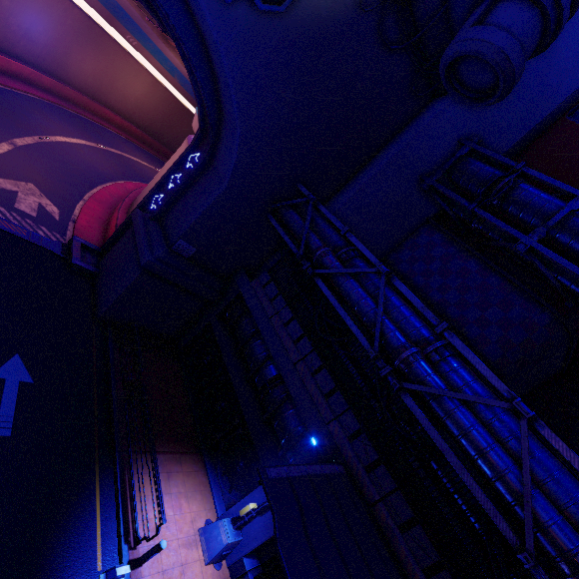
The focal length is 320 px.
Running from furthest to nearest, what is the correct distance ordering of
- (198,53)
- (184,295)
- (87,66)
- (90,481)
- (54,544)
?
(87,66)
(184,295)
(198,53)
(90,481)
(54,544)

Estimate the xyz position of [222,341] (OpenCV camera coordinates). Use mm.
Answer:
(-3226, 2515, 15235)

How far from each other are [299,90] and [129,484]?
49.3 feet

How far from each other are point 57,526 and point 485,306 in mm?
15489

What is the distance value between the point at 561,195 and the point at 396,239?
621cm

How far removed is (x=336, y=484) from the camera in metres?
8.55

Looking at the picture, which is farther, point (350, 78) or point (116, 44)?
point (116, 44)

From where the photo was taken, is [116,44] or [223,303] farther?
[116,44]

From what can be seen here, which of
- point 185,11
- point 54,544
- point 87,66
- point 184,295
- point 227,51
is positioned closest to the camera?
point 54,544

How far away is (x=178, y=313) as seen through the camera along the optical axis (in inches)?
639

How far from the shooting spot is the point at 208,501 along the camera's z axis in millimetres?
12001

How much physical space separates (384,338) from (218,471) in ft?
29.7

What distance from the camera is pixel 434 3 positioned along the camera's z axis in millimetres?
11786

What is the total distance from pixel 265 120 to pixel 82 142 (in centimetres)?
2445

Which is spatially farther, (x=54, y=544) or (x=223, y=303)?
(x=223, y=303)

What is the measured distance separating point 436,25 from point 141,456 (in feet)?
62.1

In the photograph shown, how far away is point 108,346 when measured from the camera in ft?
45.0

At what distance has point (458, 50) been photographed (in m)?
10.5

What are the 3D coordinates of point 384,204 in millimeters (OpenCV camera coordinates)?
(4567, -4082, 15408)

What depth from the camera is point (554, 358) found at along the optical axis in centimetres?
1315

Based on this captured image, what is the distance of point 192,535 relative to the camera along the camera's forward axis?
10.6 meters

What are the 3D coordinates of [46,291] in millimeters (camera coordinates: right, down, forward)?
(-10294, 109, 13405)

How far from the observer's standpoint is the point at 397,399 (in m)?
11.1
